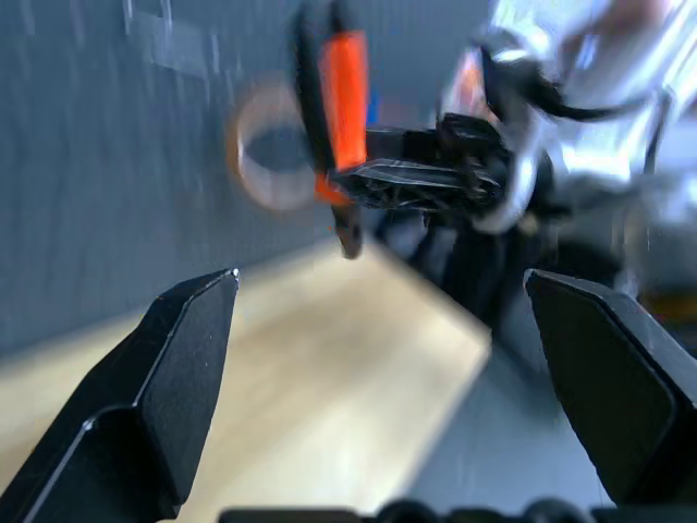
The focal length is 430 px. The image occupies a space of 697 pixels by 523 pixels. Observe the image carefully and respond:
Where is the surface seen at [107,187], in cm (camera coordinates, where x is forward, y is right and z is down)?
(32.4, -18.4, -5.8)

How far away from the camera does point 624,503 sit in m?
0.07

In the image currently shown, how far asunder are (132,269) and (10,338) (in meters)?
0.10

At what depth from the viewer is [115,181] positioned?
0.33 m

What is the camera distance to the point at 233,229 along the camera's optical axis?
0.47 meters

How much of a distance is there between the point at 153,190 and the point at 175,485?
1.099 ft

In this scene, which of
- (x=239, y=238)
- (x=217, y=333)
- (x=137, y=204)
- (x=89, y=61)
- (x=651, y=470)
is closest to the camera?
(x=651, y=470)

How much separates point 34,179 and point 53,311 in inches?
4.90

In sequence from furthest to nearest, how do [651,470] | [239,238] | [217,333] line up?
1. [239,238]
2. [217,333]
3. [651,470]

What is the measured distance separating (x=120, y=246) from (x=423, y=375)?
14.18 inches

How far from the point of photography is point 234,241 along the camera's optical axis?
1.612 feet

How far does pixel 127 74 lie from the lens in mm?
288

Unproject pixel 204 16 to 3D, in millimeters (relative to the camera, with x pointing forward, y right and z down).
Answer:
(307, -104, -178)

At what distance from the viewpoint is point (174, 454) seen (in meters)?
0.07

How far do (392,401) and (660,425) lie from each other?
0.42m

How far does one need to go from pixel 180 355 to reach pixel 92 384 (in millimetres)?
14

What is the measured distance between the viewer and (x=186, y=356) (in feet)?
0.24

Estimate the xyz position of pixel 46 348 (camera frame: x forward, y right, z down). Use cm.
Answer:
(35.5, -25.3, 7.1)

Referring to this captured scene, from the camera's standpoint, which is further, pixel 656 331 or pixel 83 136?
pixel 83 136

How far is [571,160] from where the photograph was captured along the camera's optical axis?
0.914ft

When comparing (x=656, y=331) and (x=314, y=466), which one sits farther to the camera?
(x=314, y=466)

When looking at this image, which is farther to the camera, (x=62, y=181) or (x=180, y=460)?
(x=62, y=181)

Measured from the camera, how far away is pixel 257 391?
405mm
